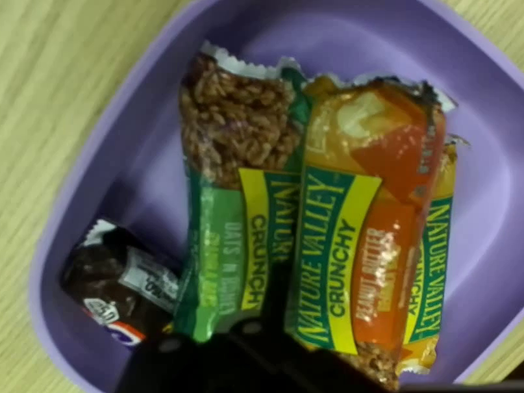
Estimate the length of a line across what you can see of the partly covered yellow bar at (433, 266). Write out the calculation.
Physical size ≈ 9.9 cm
Edges: (415, 374), (457, 136)
Apparent size = √((457 - 415)² + (374 - 136)²) = 242 px
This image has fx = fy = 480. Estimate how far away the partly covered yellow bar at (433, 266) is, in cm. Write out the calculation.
Depth = focal length · physical size / apparent size = 480 · 9.9 / 242 = 19.6 cm
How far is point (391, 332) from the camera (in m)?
0.160
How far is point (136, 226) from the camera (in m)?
0.175
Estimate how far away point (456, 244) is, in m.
0.217
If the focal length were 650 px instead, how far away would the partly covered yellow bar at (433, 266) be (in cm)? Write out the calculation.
Depth = focal length · physical size / apparent size = 650 · 9.9 / 242 = 26.6 cm
